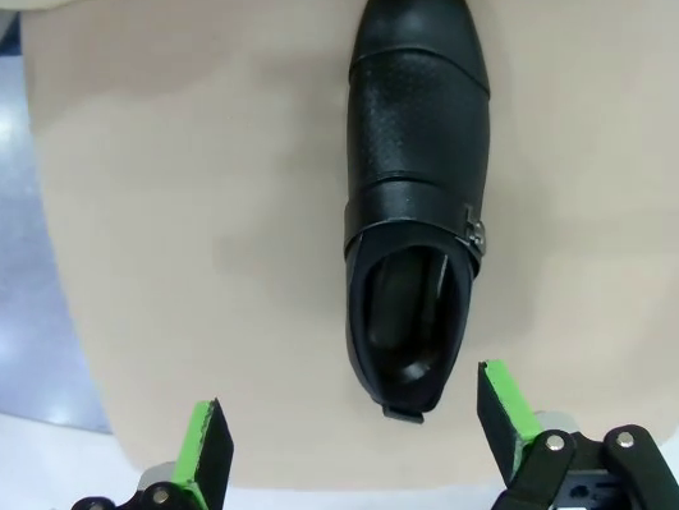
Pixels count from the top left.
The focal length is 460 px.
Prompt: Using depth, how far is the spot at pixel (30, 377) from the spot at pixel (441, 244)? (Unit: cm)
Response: 203.0 cm.

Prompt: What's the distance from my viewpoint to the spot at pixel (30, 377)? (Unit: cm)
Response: 162.8 cm.

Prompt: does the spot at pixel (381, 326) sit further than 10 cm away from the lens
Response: Yep.

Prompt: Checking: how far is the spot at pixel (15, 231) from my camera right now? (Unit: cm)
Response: 135.3 cm.

